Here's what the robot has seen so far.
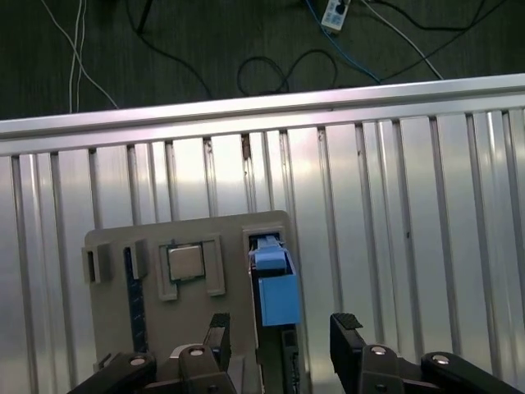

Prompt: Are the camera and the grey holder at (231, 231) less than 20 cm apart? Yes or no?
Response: no

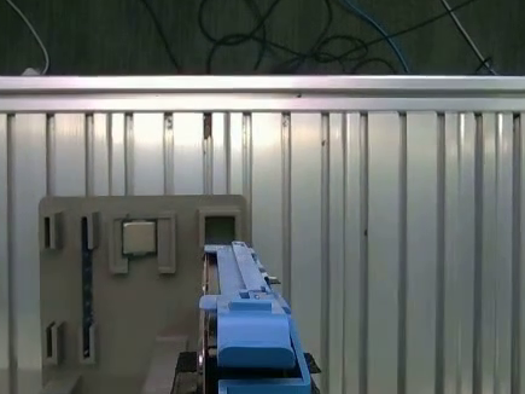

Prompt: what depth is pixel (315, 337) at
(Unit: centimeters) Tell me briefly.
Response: Roughly 50.1 cm from the viewpoint.

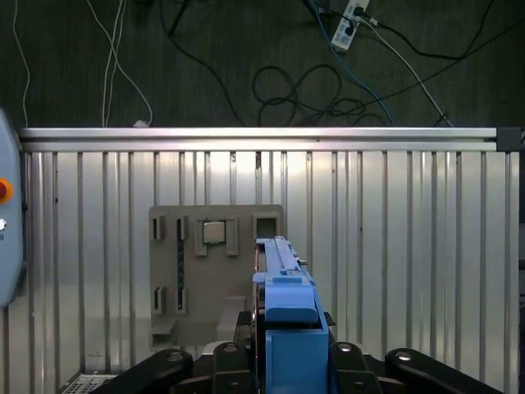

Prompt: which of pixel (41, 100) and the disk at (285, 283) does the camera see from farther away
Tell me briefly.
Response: Pixel (41, 100), by depth.

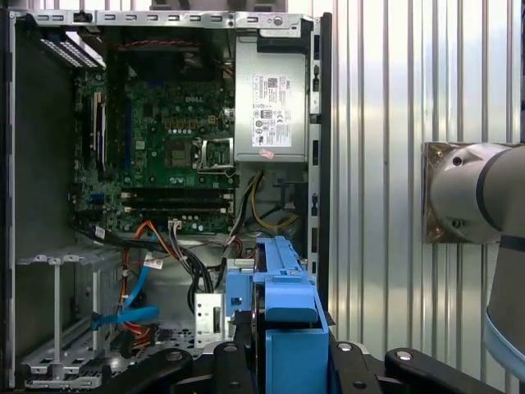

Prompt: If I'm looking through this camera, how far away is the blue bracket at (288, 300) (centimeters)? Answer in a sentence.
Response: It's 11.7 cm away.

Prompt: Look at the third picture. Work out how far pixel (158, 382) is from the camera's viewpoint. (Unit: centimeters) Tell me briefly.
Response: Approximately 9.6 cm.

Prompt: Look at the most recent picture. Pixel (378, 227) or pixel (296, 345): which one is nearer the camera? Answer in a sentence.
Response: Pixel (296, 345) is the nearer one.

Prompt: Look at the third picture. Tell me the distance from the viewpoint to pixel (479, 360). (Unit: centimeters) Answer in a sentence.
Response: Pixel (479, 360) sits about 52.0 cm away.

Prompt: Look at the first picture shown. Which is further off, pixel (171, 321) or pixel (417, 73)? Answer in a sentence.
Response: It's pixel (417, 73).

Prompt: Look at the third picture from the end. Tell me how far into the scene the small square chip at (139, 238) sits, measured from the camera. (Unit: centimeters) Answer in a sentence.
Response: It's roughly 46.0 cm from the lens.

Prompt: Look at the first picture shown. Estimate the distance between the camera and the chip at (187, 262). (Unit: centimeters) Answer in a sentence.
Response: I'd say 31.8 cm.

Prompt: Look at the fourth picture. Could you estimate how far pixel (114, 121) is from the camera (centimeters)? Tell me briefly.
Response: Maybe 44.1 cm.

